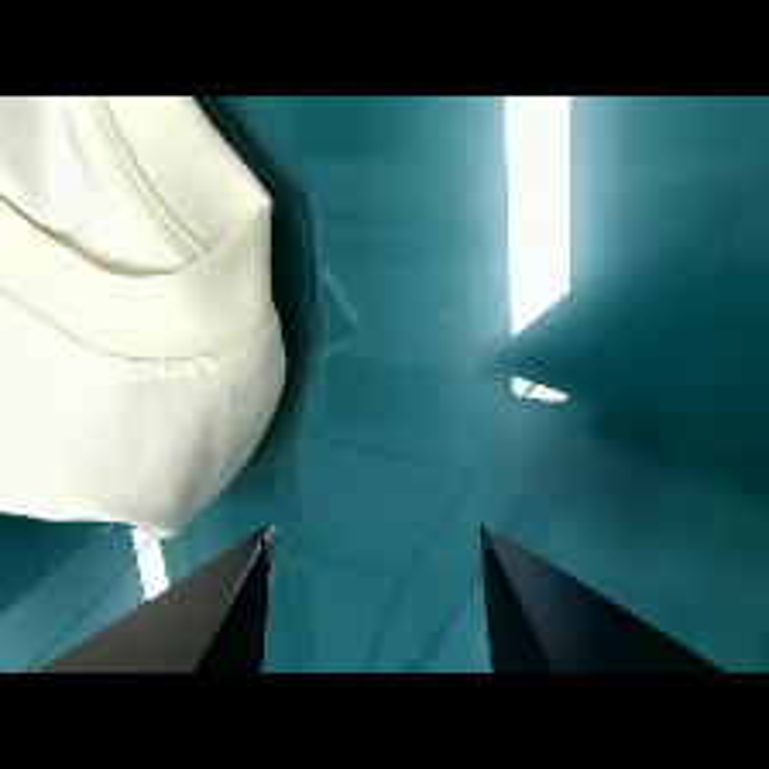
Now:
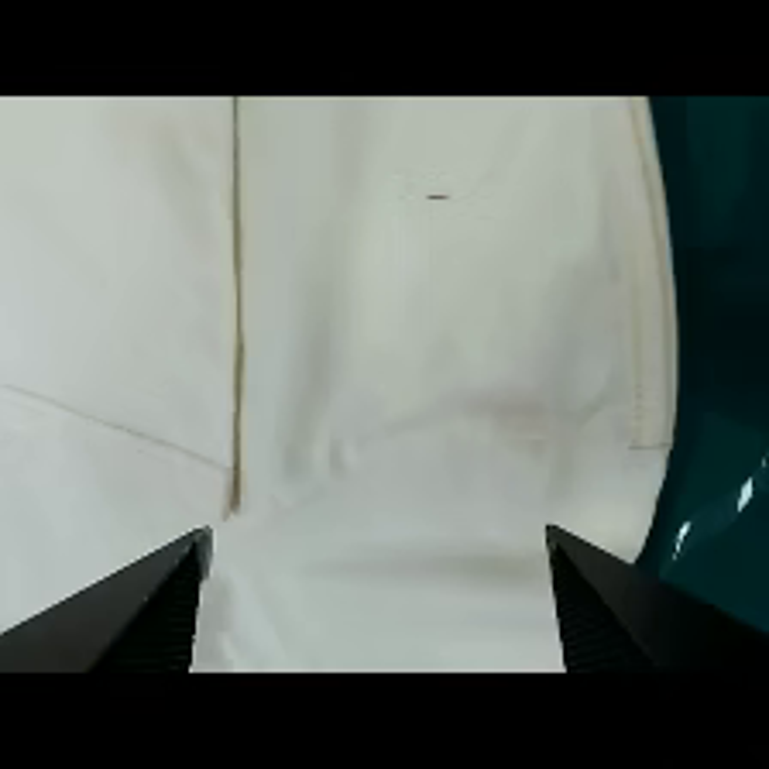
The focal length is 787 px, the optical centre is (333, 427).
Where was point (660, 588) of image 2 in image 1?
on the gripper
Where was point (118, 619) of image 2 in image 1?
on the gripper
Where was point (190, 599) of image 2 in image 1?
on the gripper
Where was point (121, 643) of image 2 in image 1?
on the gripper
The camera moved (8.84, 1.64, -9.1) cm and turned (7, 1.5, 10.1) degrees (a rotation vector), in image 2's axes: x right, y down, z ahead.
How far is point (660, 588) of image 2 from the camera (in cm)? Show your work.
Match in image 1: it moves with the camera, so can't triangulate
Depth by eye ≈ 13.0 cm
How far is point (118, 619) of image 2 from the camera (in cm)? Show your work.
Match in image 1: it moves with the camera, so can't triangulate
Depth by eye ≈ 12.5 cm
